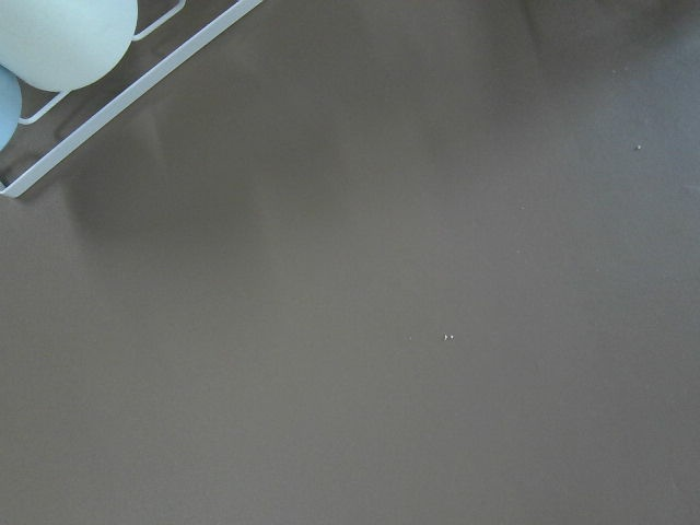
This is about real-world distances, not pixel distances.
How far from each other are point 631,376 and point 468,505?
13.2 cm

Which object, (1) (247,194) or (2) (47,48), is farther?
(1) (247,194)

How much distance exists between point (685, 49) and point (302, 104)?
0.254m

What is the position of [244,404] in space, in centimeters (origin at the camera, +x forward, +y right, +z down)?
(32.4, -6.8, 8.8)

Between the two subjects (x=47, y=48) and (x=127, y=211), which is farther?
(x=127, y=211)

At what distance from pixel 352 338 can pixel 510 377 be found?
0.103 m

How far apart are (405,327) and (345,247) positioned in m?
0.064

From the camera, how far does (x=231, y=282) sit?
32.8cm

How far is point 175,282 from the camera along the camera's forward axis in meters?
0.328

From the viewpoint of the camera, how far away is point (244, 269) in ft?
1.077

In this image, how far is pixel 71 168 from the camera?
33.3 cm

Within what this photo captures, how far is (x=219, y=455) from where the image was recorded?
32.3 centimetres

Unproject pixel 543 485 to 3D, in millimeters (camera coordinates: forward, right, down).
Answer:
(320, 121, 138)

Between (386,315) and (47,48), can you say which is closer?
(47,48)

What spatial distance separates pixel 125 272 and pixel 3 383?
106 mm

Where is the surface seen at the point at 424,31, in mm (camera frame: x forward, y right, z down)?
(334, 49, -154)

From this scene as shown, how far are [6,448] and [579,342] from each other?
0.373 meters

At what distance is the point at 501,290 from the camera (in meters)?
0.326

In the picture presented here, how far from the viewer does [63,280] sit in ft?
1.081

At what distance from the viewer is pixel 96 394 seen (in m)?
0.326

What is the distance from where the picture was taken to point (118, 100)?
323 millimetres
